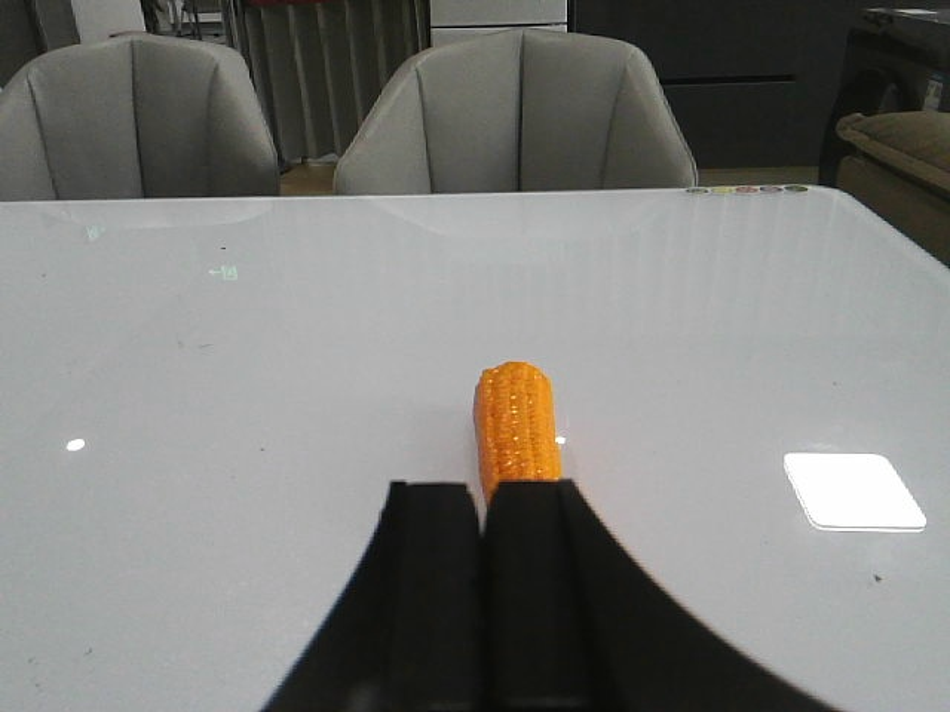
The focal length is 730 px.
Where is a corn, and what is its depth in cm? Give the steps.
Pixel: (512, 393)
Endpoints: (477, 434), (553, 425)
Span in the image = sqrt((553 - 477)^2 + (434 - 425)^2) = 77 px
True span ≈ 4.1 cm
Depth = focal length * true span / span in the image = 730 * 4.1 / 77 = 38.9 cm
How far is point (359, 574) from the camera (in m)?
0.10
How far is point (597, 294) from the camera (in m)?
0.62
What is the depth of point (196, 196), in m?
1.19
